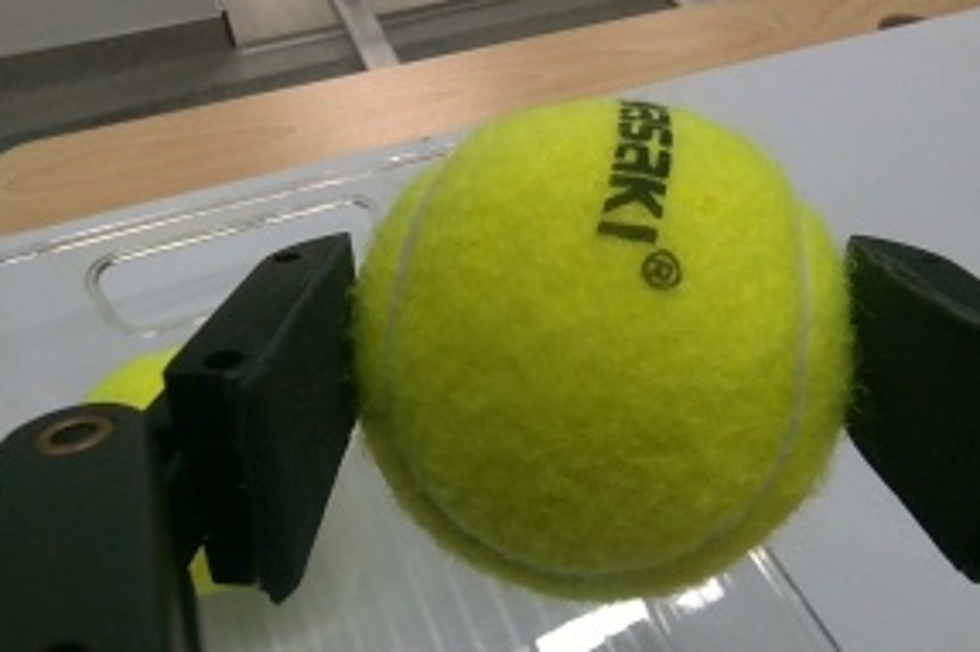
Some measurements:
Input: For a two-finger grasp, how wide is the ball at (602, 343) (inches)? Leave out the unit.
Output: 2.6
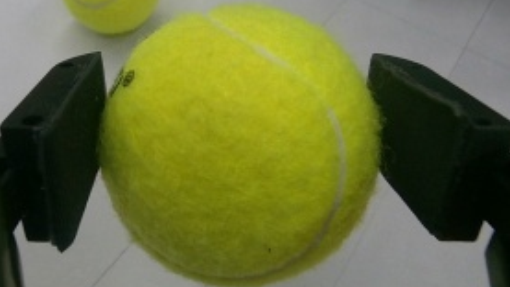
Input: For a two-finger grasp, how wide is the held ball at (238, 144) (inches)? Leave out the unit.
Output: 2.6
